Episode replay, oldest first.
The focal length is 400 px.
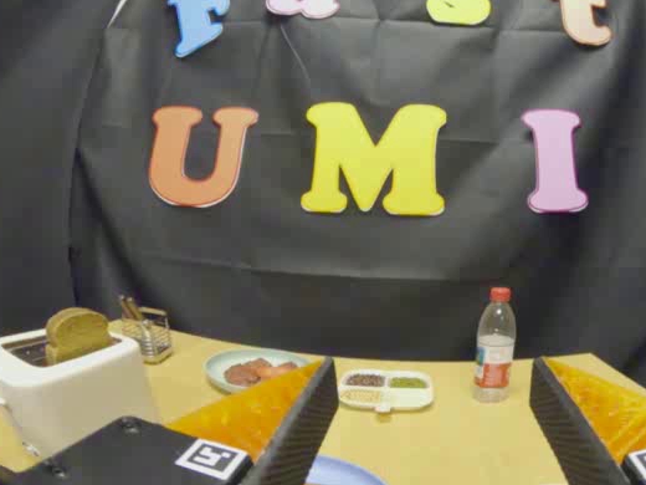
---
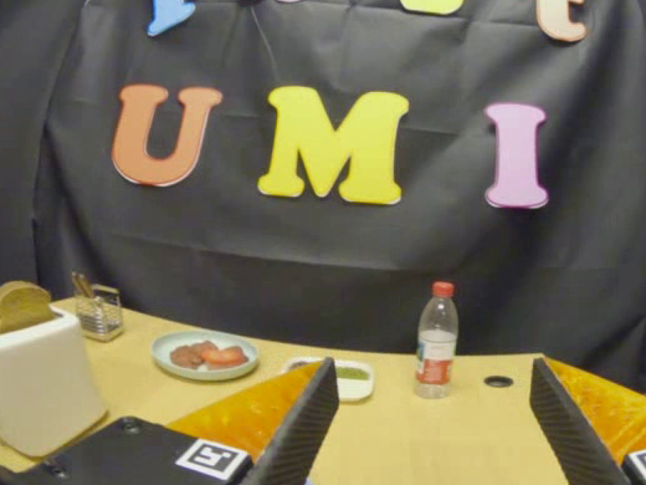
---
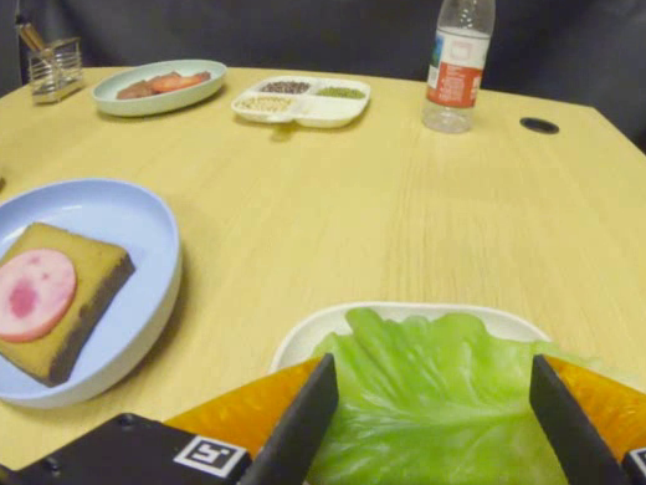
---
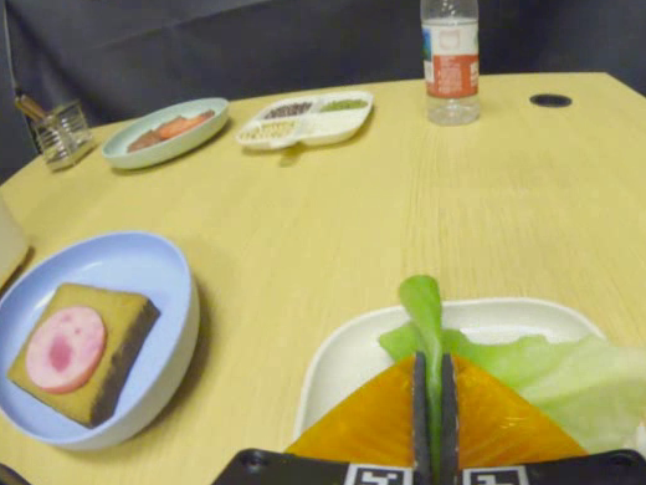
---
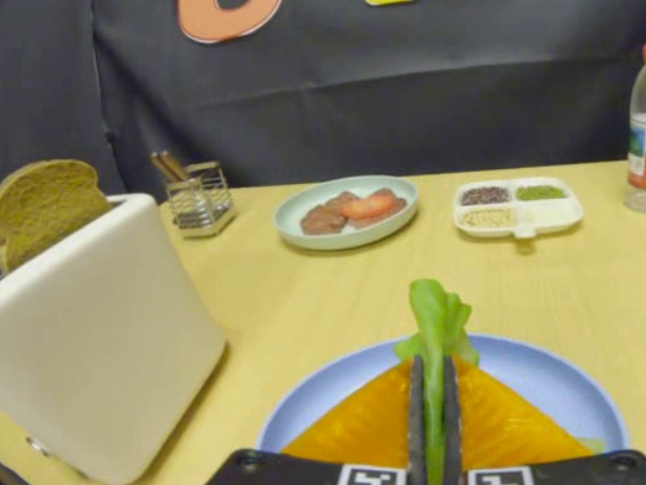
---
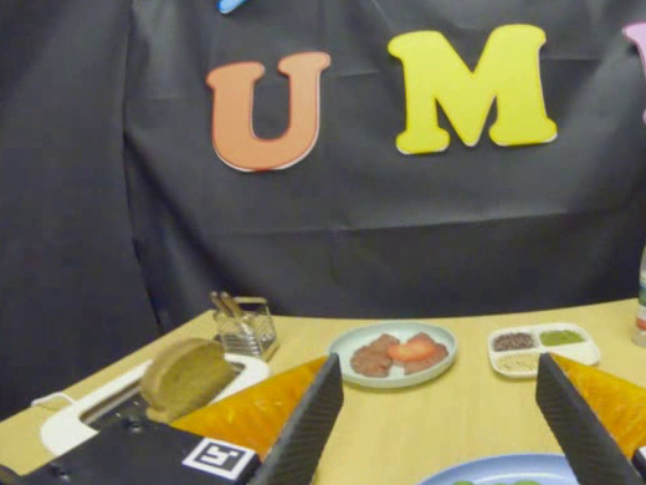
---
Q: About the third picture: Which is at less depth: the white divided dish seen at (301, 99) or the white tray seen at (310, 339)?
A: the white tray
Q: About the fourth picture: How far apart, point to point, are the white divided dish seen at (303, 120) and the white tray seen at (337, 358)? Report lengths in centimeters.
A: 38.3cm
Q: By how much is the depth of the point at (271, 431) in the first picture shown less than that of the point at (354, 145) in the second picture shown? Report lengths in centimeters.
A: 87.4cm
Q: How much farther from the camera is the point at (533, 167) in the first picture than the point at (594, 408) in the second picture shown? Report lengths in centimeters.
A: 80.1cm
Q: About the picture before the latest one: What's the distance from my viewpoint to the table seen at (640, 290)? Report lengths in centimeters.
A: 27.8cm
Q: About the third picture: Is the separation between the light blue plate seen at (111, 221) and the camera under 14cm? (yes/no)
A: no
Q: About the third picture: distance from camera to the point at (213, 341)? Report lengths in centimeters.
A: 22.3cm
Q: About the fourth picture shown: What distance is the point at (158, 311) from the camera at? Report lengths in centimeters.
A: 25.3cm
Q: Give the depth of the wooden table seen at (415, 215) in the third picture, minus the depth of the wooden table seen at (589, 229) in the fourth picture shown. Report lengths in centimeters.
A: 7.5cm
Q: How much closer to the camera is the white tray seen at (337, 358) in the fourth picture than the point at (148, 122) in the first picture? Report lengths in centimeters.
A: 87.4cm
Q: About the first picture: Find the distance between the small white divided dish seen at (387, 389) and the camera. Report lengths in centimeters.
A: 67.6cm
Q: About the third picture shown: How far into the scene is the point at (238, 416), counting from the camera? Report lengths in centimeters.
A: 11.1cm
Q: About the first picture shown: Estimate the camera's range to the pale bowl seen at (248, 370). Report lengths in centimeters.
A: 75.2cm
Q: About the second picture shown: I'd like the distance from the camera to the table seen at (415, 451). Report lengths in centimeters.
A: 46.4cm
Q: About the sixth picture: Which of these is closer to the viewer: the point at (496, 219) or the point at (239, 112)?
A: the point at (496, 219)
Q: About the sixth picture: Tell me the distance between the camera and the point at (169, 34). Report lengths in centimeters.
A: 91.1cm
